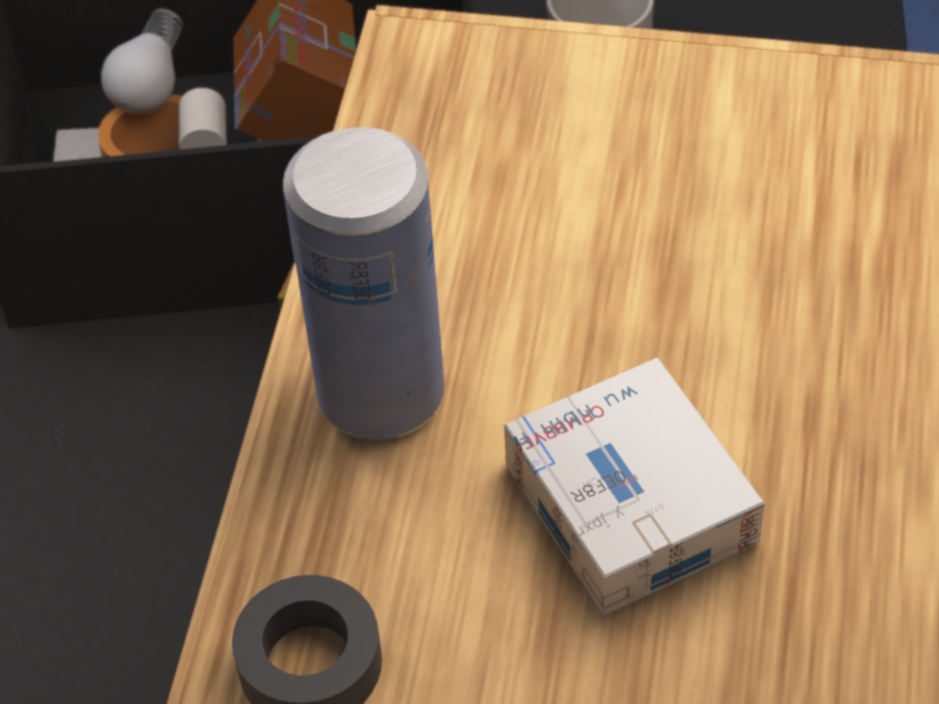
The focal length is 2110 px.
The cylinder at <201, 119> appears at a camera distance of 1.55 m.
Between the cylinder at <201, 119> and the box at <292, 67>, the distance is 0.08 m.
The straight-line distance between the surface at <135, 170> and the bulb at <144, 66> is 0.12 m.
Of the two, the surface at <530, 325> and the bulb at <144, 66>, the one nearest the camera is the surface at <530, 325>.
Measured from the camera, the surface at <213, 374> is 1.58 m away.
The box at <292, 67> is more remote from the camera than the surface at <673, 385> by 0.69 m.
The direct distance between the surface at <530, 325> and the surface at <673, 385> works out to 0.08 m.
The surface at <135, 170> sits 1.49 m from the camera.
